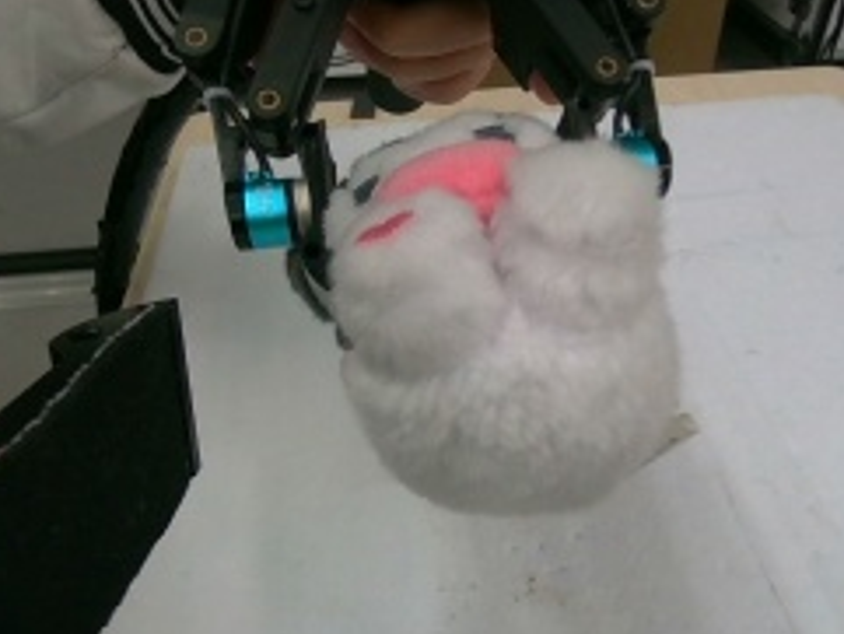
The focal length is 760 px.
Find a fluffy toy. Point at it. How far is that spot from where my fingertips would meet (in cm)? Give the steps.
Where the fingertips would meet: pixel (530, 340), depth ~ 11.2 cm
Fluffy toy: pixel (492, 218), depth ~ 10.5 cm
Forward = object depth - fingertip depth = 10.5 - 11.2 = -0.7 cm
Right of the fingertips ~ -0.6 cm
Down from the fingertips ~ -1.7 cm
Distance = sqrt(forward**2 + right**2 + down**2) = sqrt((-0.7)**2 + (-0.6)**2 + (-1.7)**2) = 1.9 cm
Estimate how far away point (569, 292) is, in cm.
9.7
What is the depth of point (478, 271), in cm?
9.8
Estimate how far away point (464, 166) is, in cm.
11.2
